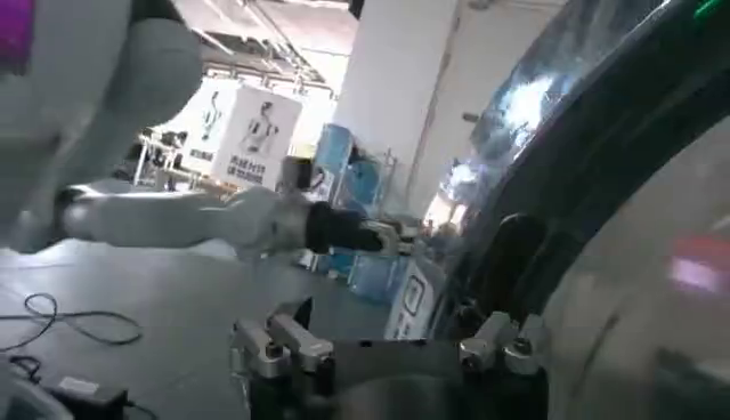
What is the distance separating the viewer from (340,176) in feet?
10.30

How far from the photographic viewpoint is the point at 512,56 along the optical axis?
3094 mm

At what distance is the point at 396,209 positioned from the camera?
3223mm
